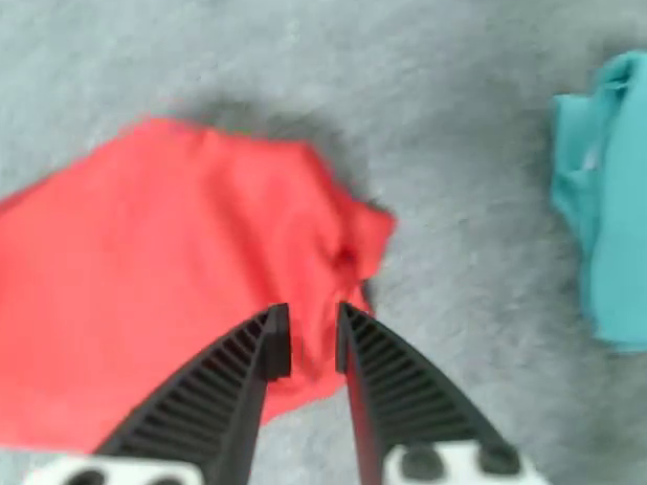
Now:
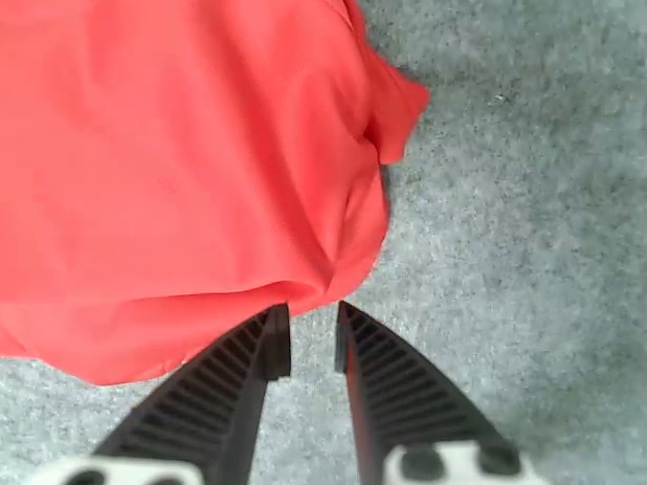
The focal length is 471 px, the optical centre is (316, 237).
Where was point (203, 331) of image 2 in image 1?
hidden
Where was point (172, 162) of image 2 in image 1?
[191, 288]
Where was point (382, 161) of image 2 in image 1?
[359, 276]
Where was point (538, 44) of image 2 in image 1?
[480, 180]
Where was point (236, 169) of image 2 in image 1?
[238, 291]
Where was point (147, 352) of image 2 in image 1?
hidden
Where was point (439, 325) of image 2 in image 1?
hidden
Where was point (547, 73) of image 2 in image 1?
[490, 201]
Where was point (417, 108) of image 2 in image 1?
[385, 231]
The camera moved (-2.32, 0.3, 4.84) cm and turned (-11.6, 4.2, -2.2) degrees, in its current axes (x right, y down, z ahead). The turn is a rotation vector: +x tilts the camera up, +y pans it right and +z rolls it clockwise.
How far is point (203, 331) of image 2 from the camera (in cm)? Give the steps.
Same point in image 1: hidden, so can't triangulate
Depth by eye ≈ 18.9 cm
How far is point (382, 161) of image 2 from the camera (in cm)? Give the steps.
Same point in image 1: (359, 276)
Lens distortion: small
Corrected for the turn = (359, 276) rotated by (11.6, -4.2, 2.2) degrees = (325, 181)
Parallax in x = 325 − 382 = -57 px
Pixels from centre = 325 − 316 = 9 px
Depth = (focal length × move right − pixels from centre × move ahead) / parallax = (471 × (-2.32) − 9 × 4.84) / (-57) = (-1092.72 − 43.56) / (-57) = -1136.28 / (-57) = 19.9 cm
